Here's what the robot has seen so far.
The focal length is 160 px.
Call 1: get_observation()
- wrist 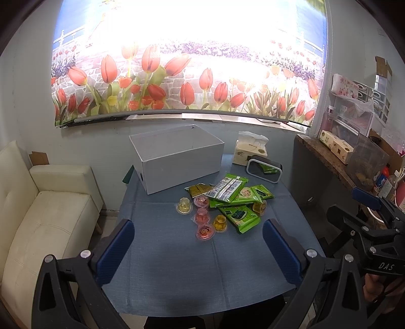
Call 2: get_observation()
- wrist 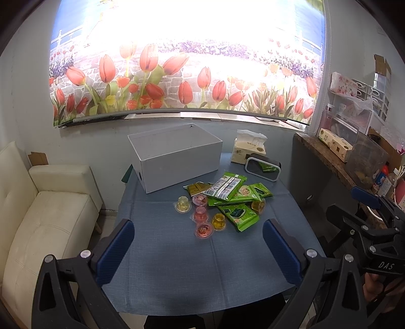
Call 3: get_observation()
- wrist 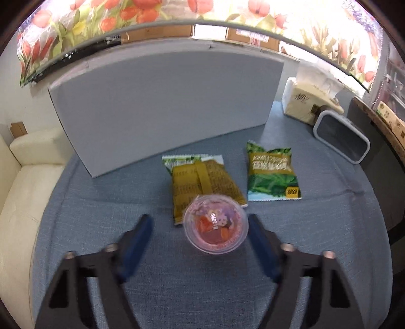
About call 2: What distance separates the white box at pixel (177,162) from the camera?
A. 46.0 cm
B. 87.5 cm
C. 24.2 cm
A
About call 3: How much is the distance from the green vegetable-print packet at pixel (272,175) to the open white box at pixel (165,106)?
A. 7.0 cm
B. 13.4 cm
B
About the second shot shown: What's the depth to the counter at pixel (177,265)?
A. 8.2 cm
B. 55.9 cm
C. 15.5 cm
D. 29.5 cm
D
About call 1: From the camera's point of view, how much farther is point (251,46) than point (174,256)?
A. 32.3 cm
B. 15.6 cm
B
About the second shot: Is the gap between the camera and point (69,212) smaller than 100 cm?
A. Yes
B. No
A
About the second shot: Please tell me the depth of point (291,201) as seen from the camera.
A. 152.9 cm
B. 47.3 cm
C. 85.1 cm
B
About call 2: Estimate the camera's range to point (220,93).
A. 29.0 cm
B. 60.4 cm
B
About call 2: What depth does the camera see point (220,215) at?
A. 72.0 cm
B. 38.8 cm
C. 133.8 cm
B
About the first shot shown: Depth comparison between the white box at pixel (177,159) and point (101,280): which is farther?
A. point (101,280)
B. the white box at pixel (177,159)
B
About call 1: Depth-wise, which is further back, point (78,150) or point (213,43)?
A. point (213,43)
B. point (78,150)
B
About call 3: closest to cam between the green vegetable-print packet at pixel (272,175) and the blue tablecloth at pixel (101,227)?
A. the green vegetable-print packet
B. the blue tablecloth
B
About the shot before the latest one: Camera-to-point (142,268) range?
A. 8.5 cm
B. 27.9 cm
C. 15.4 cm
B
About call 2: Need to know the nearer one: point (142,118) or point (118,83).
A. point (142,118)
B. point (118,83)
B
